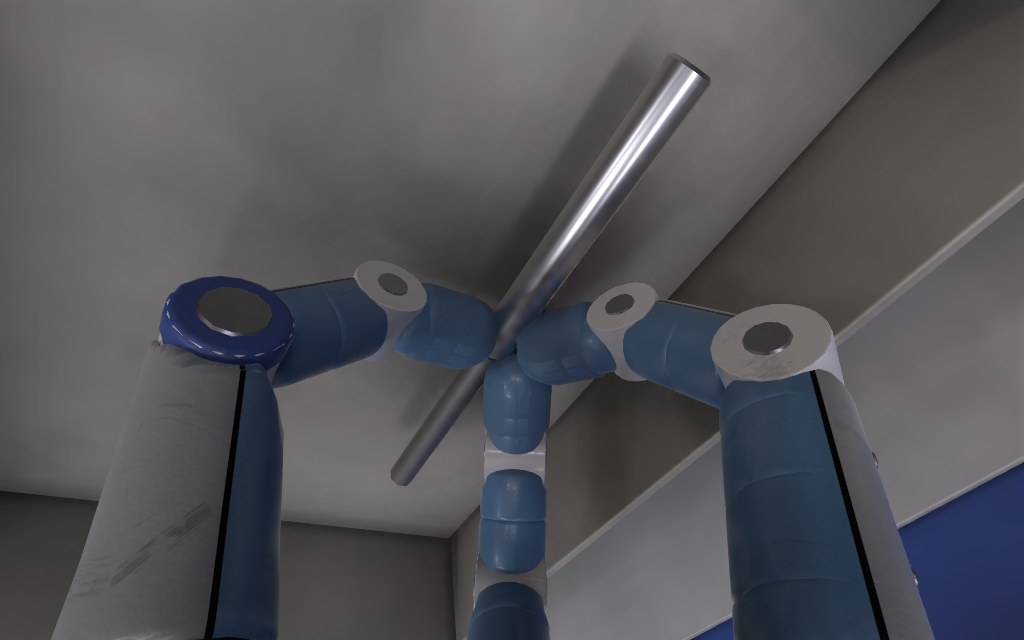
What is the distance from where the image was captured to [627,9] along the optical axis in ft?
0.323

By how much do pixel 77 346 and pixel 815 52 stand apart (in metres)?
0.202

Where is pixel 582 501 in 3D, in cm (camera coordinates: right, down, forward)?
(2.4, 6.1, 16.1)

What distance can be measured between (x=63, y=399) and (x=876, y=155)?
22.8 centimetres

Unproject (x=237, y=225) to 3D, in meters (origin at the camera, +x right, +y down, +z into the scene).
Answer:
(-0.066, -0.023, 0.116)

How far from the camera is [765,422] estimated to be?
6.5 centimetres

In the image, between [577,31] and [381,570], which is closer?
[577,31]

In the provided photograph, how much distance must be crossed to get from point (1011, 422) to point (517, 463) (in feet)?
1.193

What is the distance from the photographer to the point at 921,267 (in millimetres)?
96

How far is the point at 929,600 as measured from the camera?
1.041ft

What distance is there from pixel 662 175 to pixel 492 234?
0.047m

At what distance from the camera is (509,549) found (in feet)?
0.391

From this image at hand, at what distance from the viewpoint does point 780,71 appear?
112 millimetres

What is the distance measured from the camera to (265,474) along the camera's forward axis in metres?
0.061

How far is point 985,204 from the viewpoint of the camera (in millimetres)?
90

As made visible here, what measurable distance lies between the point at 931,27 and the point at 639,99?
76 mm

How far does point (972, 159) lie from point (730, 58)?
0.051 metres

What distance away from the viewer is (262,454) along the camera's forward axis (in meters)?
0.062

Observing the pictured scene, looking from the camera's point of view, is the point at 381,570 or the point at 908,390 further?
the point at 908,390

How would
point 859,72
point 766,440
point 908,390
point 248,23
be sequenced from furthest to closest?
point 908,390 > point 859,72 > point 248,23 > point 766,440

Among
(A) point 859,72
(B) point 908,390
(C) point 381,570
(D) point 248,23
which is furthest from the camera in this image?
(B) point 908,390

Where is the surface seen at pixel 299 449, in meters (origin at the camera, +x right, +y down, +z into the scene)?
(-0.077, 0.047, 0.174)
